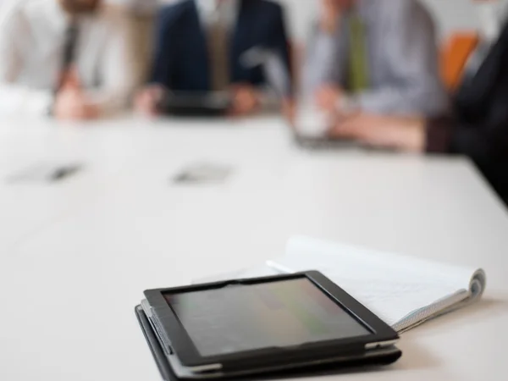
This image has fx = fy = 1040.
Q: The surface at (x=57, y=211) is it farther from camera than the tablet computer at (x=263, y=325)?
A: Yep.
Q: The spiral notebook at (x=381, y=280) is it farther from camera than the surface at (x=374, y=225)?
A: Nope.
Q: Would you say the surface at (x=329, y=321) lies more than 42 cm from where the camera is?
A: Yep.
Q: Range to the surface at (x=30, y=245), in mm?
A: 1189 mm, roughly.
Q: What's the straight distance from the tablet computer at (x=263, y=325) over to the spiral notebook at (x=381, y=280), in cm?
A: 15.4 cm or so.
